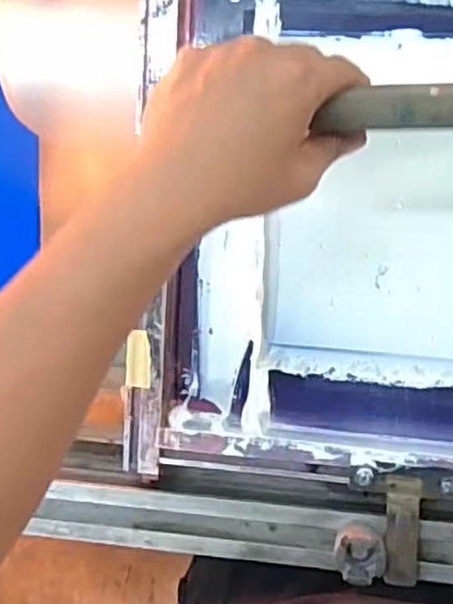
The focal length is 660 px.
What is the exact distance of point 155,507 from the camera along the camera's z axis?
57.2 centimetres

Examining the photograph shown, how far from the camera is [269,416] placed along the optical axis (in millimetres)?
543

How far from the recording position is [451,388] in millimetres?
518

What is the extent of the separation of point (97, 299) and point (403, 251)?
0.930 feet

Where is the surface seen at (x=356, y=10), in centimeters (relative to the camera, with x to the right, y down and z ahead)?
(10.0, -22.5, 48.5)

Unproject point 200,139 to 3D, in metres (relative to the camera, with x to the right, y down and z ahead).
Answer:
(-0.012, -0.079, 0.316)

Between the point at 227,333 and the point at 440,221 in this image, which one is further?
the point at 227,333

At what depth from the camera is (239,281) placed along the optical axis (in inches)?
20.95

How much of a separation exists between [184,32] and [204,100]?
0.747ft

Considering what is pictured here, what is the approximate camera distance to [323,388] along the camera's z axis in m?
0.538

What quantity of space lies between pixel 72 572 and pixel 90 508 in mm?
1012

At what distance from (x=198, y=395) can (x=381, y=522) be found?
0.176 metres

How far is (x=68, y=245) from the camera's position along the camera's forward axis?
314 millimetres

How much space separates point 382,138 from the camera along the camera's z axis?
0.487 metres

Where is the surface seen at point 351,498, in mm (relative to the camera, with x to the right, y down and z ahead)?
(104, 160, 547)

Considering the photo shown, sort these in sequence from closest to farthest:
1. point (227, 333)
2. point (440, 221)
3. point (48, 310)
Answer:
point (48, 310) < point (440, 221) < point (227, 333)

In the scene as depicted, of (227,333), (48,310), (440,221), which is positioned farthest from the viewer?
(227,333)

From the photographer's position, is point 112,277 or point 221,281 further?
point 221,281

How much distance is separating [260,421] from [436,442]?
0.452 ft

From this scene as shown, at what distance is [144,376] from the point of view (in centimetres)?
54.1

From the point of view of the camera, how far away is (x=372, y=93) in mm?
337

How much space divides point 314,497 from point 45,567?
110.9 cm
